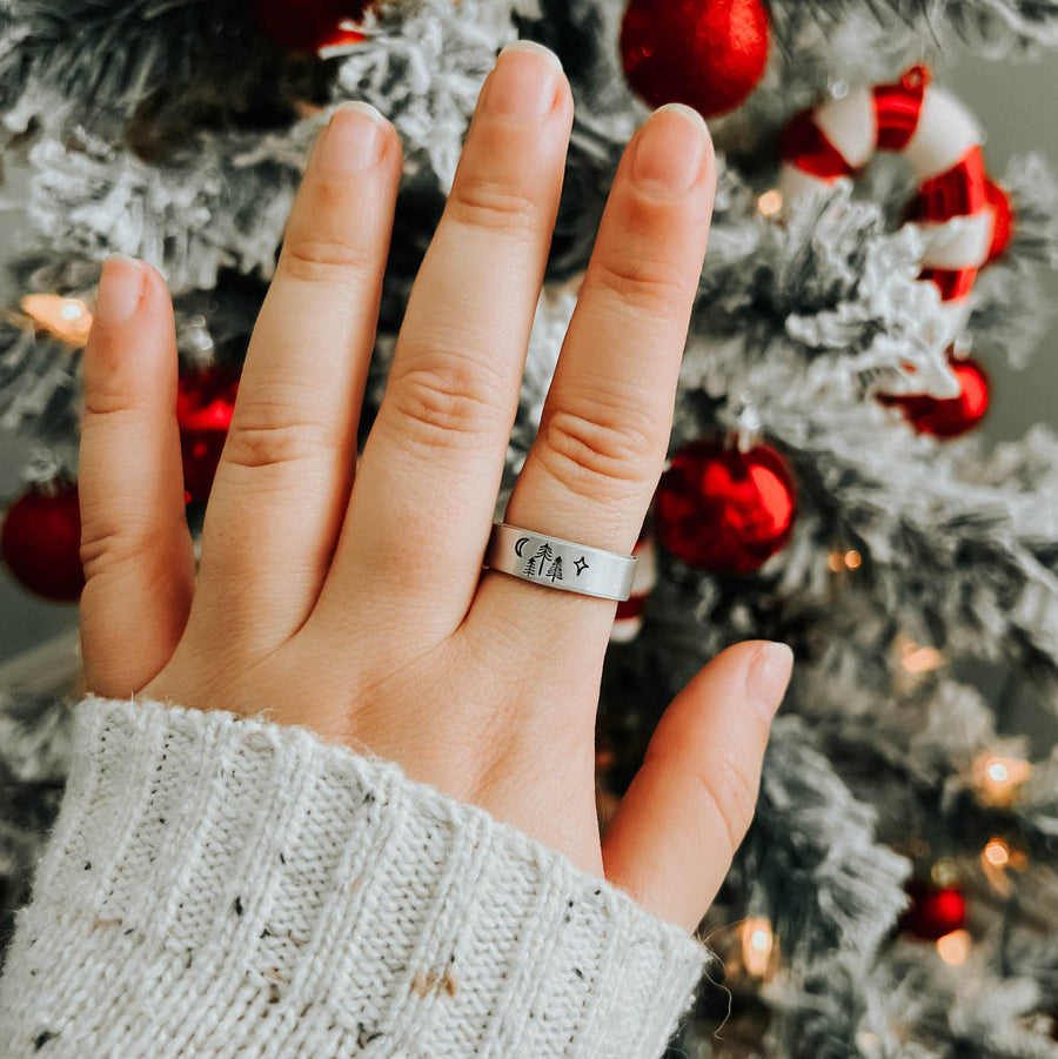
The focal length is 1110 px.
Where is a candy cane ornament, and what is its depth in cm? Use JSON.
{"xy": [929, 160], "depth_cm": 21.7}
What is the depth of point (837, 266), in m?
0.188
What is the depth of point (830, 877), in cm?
22.6
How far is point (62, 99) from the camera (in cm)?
19.7
